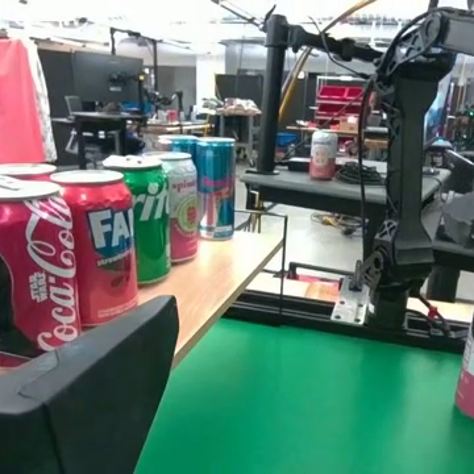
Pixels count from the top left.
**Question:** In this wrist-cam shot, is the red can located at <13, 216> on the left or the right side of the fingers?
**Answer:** left

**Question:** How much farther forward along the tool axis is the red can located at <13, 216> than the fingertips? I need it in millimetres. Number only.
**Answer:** 149

